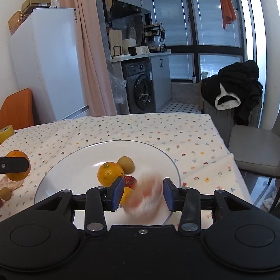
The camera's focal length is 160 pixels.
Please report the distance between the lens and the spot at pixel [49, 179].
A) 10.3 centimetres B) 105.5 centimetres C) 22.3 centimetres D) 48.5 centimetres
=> C
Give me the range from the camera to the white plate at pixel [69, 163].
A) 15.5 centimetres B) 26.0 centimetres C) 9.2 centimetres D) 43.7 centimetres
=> B
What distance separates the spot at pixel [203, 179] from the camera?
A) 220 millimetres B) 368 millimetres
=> A
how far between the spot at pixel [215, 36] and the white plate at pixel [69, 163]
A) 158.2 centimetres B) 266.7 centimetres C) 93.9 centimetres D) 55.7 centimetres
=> B
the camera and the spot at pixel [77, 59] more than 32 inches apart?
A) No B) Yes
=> B
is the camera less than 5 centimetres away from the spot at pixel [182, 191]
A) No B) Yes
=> A
